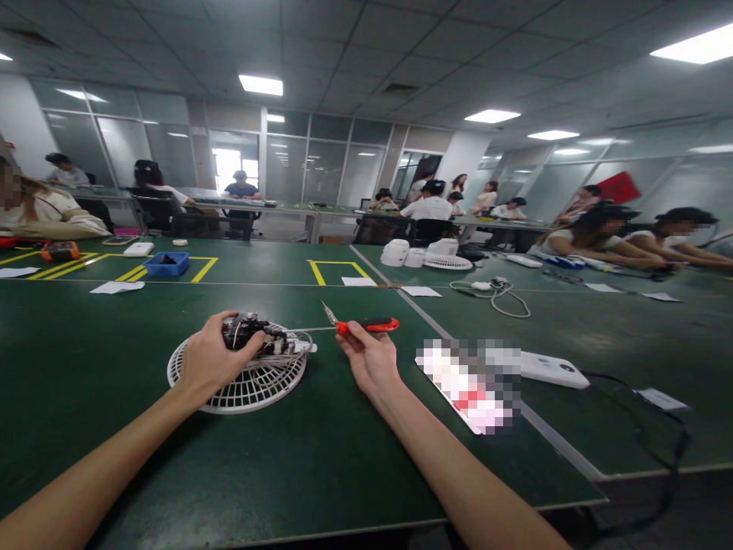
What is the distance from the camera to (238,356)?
0.28 m

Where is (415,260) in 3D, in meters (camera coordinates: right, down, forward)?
(0.193, -0.078, 1.111)

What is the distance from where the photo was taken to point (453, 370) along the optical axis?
1.383 feet

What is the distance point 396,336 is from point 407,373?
118 mm

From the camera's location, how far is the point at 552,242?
6.994ft

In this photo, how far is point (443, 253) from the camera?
1142mm

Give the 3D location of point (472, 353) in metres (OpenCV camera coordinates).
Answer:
(0.196, 0.203, 0.514)

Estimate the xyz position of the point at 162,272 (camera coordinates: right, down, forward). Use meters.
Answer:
(-0.600, -0.013, 0.599)

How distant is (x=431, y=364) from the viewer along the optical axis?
1.441ft

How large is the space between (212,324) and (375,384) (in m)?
0.24

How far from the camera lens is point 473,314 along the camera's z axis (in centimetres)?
73.2

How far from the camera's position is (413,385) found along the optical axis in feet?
1.35

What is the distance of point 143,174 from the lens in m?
1.83

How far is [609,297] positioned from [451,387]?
1.07 meters

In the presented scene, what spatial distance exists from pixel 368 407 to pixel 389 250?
2.713ft

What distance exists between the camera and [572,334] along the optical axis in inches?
29.42
